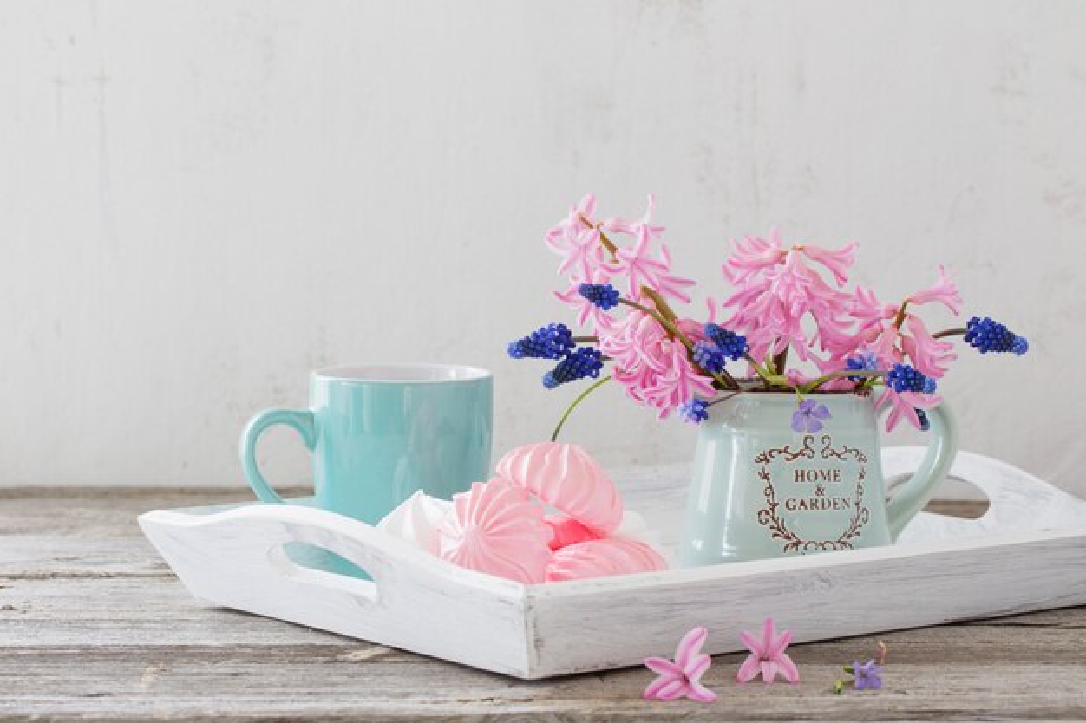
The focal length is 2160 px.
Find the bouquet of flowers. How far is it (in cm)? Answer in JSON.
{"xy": [748, 332], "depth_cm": 108.9}
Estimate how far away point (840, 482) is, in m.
1.08
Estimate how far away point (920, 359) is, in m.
1.09
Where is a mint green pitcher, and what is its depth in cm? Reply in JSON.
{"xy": [798, 479], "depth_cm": 107.9}
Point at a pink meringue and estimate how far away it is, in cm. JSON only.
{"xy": [566, 482], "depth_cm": 104.8}
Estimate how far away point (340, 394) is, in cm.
114.0
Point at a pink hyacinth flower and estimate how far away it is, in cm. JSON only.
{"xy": [786, 293], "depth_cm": 107.0}
